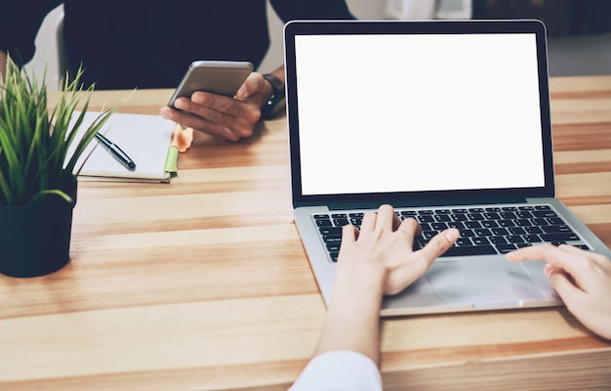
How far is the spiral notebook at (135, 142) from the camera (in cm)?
95.0
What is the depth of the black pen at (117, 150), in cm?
90.7
